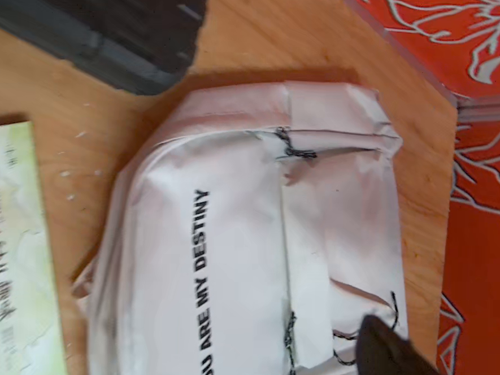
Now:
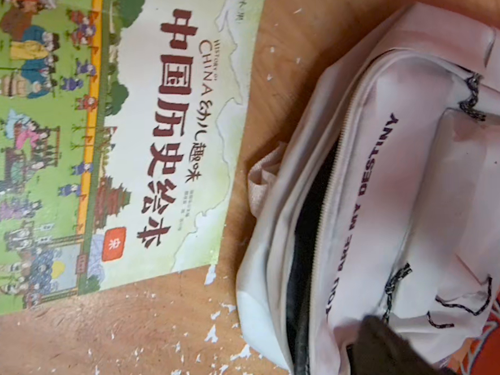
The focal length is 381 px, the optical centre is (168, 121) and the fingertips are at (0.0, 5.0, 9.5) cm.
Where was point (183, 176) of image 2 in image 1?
out of view
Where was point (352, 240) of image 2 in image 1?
[212, 313]
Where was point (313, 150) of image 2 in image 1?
[114, 253]
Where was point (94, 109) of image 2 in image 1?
out of view
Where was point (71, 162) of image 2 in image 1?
out of view
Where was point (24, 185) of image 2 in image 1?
out of view
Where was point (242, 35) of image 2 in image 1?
[20, 175]
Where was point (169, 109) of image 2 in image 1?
out of view
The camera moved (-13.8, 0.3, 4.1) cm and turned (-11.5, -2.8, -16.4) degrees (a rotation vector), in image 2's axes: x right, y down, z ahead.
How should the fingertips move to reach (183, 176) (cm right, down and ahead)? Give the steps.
In image 1: out of view, so can't triangulate
Estimated depth ≈ 24.3 cm
Right of the camera ≈ 1.0 cm
Down from the camera ≈ 3.3 cm
From the fingertips = (right, down, depth) − fingertips = (1.0, 3.3, 24.3) − (0.0, 5.0, 9.5) = (1.0, -1.7, 14.8) cm
Between the fingers? no
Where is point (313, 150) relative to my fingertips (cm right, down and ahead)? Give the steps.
In image 1: (114, 253)
Lens distortion: small
Corrected for the turn = (114, 253) rotated by (11.5, 2.8, 16.4) degrees = (112, 156)
Disparity in x = 112 − 313 = -201 px
Pixels from centre = 112 − 168 = -56 px
Depth = (focal length × move right − pixels from centre × move ahead) / disparity = (381 × (-13.8) − (-56) × 4.1) / (-201) = (-5257.8 − (-229.6)) / (-201) = -5028.2 / (-201) = 25.0 cm
Right of the camera = (x − centre x) × depth / focal length = (313 − 168) × 25.0 / 381 = 9.5 cm
Down from the camera = (y − centre y) × depth / focal length = (150 − 121) × 25.0 / 381 = 1.9 cm
From the fingertips = (right, down, depth) − fingertips = (9.5, 1.9, 25.0) − (0.0, 5.0, 9.5) = (9.5, -3.1, 15.5) cm
Between the fingers? no
